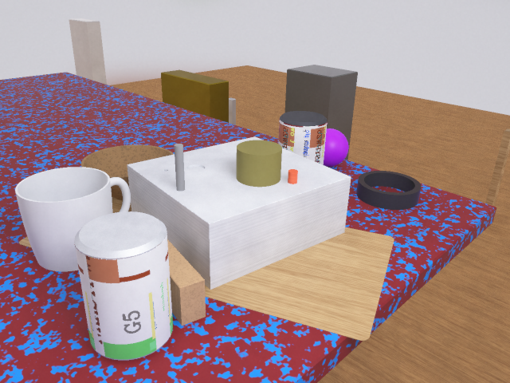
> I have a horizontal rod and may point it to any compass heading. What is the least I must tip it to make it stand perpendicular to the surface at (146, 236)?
90 degrees
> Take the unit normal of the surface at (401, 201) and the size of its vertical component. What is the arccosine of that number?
90 degrees
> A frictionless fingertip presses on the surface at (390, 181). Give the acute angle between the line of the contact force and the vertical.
90 degrees
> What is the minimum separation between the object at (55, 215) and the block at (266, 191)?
1.0 centimeters
